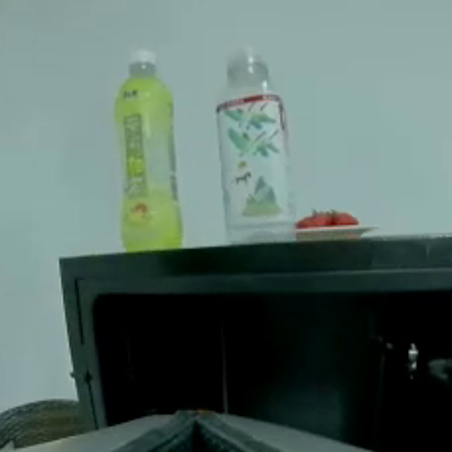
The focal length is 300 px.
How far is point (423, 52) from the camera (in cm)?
42.4
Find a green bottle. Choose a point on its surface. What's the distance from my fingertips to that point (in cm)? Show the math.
Where the fingertips would meet: at (174, 405), depth ≈ 10.7 cm
Green bottle: at (143, 105), depth ≈ 27.1 cm
Ahead = object depth - fingertip depth = 27.1 - 10.7 = 16.4 cm
Right of the fingertips ≈ -4.2 cm
Down from the fingertips ≈ -21.0 cm
Distance = sqrt(ahead^2 + right^2 + down^2) = sqrt(16.4^2 + (-4.2)^2 + (-21.0)^2) = 27.0 cm
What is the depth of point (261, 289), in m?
0.19
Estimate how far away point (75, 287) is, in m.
0.25
